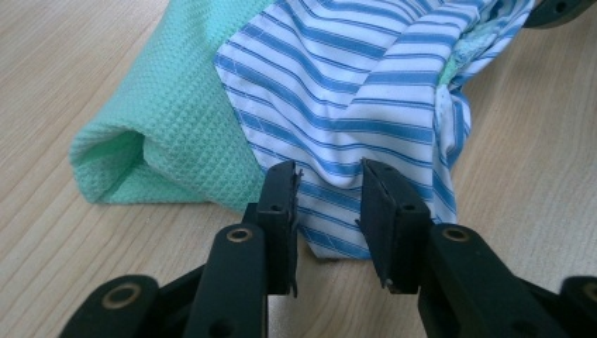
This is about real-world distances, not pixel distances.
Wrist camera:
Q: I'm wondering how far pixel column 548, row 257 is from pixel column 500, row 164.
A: 3.7 cm
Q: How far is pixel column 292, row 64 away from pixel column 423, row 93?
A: 4.9 cm
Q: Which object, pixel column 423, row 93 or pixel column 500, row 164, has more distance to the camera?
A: pixel column 500, row 164
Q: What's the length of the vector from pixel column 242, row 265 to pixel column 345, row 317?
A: 6.4 cm
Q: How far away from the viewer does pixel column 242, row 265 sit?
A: 6.1 cm
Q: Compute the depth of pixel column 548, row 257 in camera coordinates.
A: 10.8 cm
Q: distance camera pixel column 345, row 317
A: 10.7 cm
